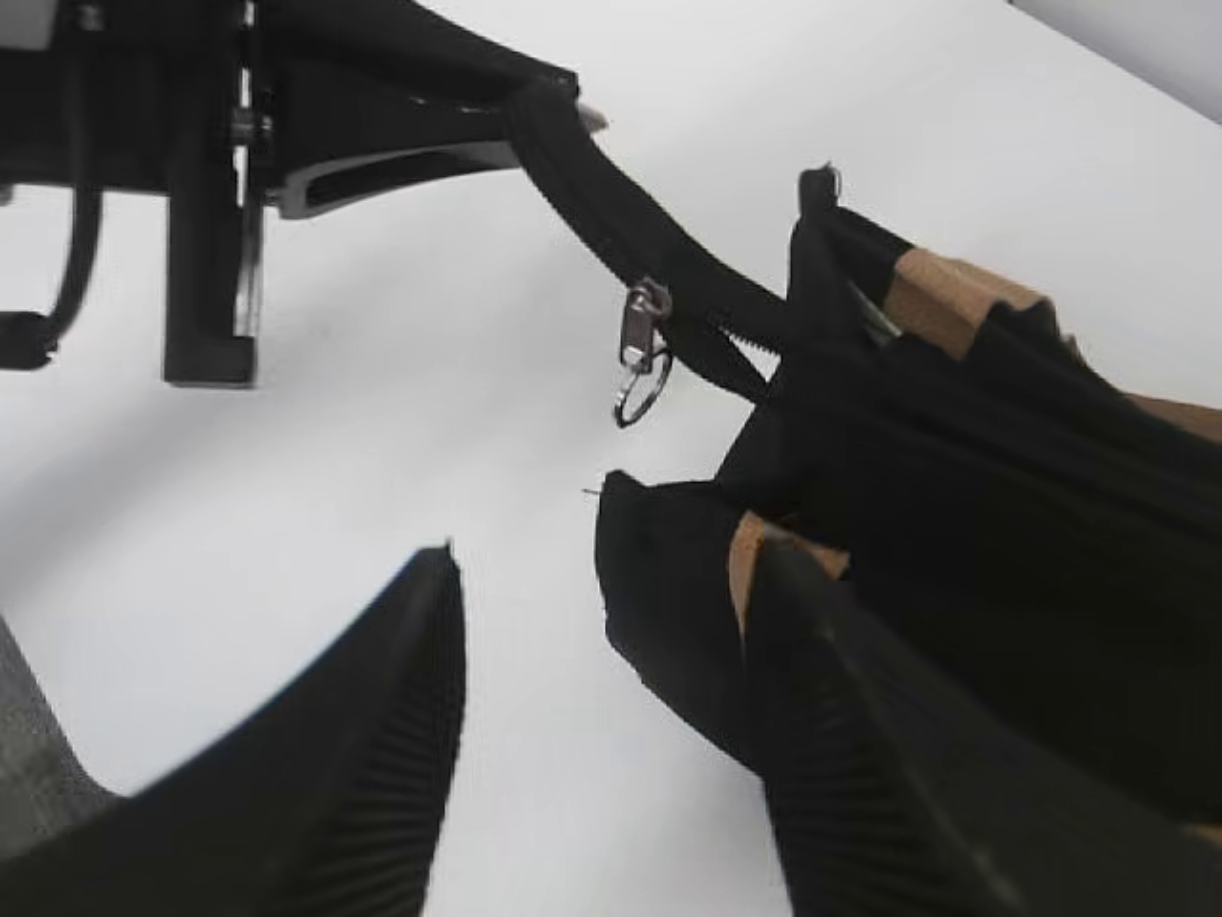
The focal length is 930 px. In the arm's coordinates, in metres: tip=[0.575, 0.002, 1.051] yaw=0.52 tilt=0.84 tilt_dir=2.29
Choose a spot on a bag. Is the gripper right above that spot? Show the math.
Bag: at (993, 497)
Where the gripper would land: (750, 748)
Gap right in the image ≈ 0.069 m
Gap up in the image ≈ 0.040 m
Image right, in the arm's axes = (cos(yaw), sin(yaw)) = (cos(0.52), sin(0.52)) = (0.868, 0.497)
Image up, in the arm's axes = (-sin(yaw), cos(yaw)) = (-0.497, 0.868)
Move = gap right × image right + gap up × image up = 0.069 × (0.868, 0.497) + 0.040 × (-0.497, 0.868) = (0.040, 0.069) m
New position = tip + move = (0.575, 0.002) + (0.040, 0.069) = (0.615, 0.071) m
Distance to move = √(0.040² + 0.069²) = 0.080 m
Lined up (within 0.02 m)? 0.080 ≥ 0.02, so no
